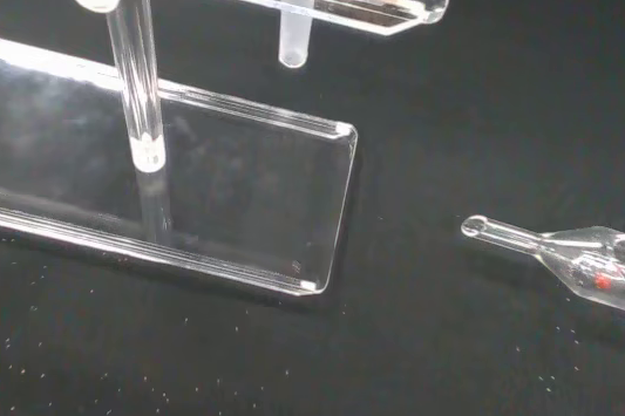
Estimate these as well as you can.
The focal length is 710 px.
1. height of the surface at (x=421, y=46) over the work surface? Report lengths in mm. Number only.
0
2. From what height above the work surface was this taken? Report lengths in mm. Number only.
323
